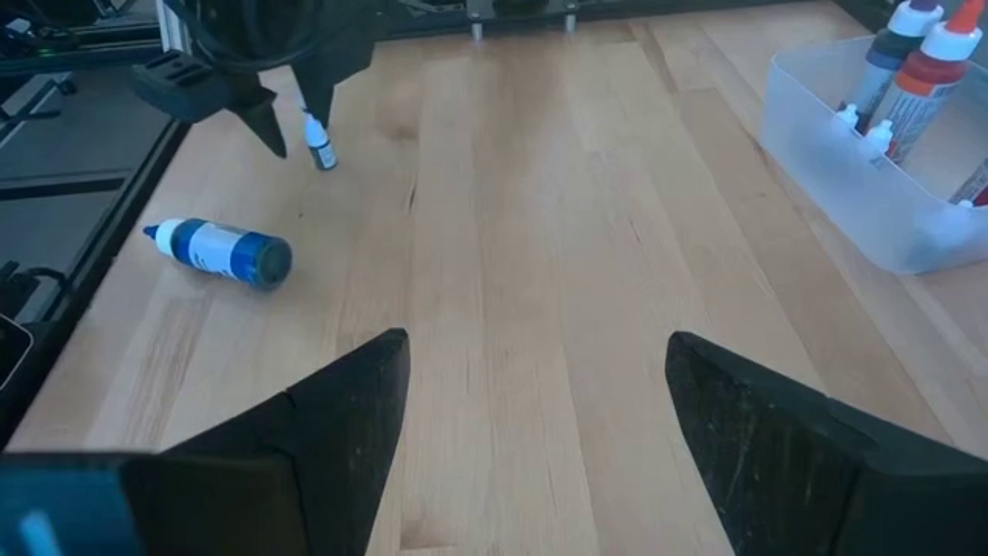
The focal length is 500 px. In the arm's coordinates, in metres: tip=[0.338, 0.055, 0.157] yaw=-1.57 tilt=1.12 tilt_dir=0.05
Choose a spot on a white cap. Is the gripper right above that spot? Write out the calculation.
White cap: at (911, 23)
Where the gripper would land: below the picture
Offset right in the picture ≈ 0.277 m
Offset up in the picture ≈ 0.309 m
Picture right, in the arm's axes = (cos(yaw), sin(yaw)) = (cos(-1.57), sin(-1.57)) = (0.001, -1.000)
Picture up, in the arm's axes = (-sin(yaw), cos(yaw)) = (1.000, 0.001)
Move = offset right × picture right + offset up × picture up = 0.277 × (0.001, -1.000) + 0.309 × (1.000, 0.001) = (0.309, -0.277) m
Goal = tip + move = (0.338, 0.055) + (0.309, -0.277) = (0.647, -0.222) m
Distance to move = √(0.309² + (-0.277)²) = 0.415 m
Lined up (within 0.02 m)? 0.415 ≥ 0.02, so no
